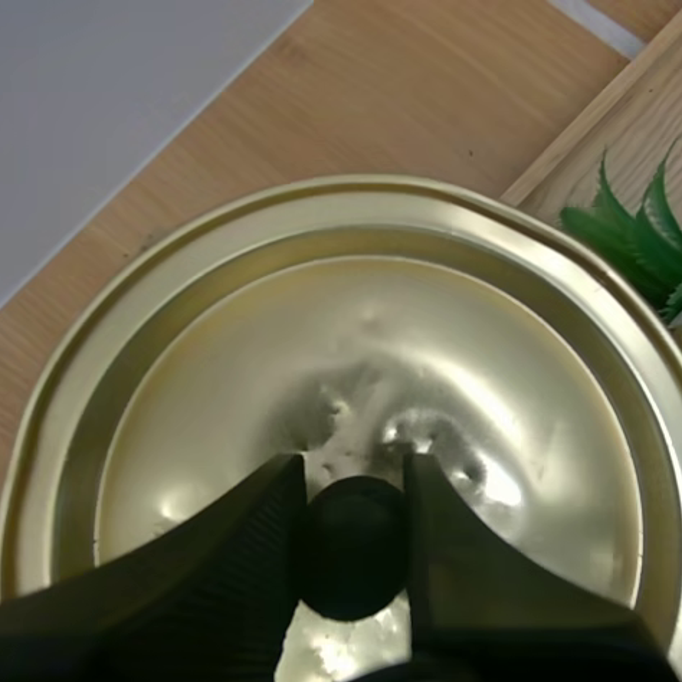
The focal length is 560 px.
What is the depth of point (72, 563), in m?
0.14
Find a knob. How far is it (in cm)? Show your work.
Position in the image: (353, 553)
Edges: (351, 476), (351, 620)
Size in pixels = 620 - 476 = 144 px
True size ≈ 2.9 cm
Distance = focal length * true size / size in pixels = 560 * 2.9 / 144 = 11.3 cm
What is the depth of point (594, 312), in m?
0.13
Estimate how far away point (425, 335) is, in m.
0.15
